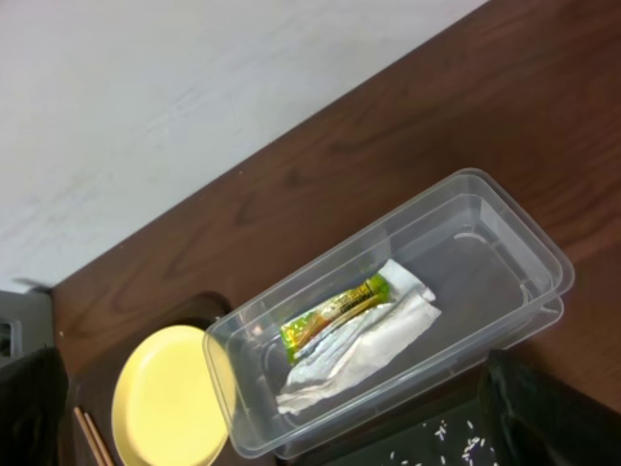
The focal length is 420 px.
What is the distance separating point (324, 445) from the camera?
0.437 metres

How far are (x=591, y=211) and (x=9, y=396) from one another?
1.623 feet

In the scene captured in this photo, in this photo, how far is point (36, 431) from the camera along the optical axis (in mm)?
80

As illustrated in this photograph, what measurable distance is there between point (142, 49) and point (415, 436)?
1.606 feet

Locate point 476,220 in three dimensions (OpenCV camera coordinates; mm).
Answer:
(169, -13, 448)

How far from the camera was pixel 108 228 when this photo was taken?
63.1 centimetres

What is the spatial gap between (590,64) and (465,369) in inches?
14.43

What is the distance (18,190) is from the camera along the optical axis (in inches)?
20.40

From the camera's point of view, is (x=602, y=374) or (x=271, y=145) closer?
(x=602, y=374)

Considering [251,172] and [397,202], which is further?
[251,172]

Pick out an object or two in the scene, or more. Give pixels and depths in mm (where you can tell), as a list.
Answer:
- clear tub (505, 260)
- green-and-yellow snack wrapper (338, 310): 460 mm

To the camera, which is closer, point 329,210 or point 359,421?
point 359,421

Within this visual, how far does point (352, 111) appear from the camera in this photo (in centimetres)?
59.3

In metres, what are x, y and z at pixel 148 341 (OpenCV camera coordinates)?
(-0.220, 0.146, 0.547)

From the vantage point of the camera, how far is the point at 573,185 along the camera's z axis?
0.452 metres

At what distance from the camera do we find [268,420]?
447mm

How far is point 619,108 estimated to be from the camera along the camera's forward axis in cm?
46.6

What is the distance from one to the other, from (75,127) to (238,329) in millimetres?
314
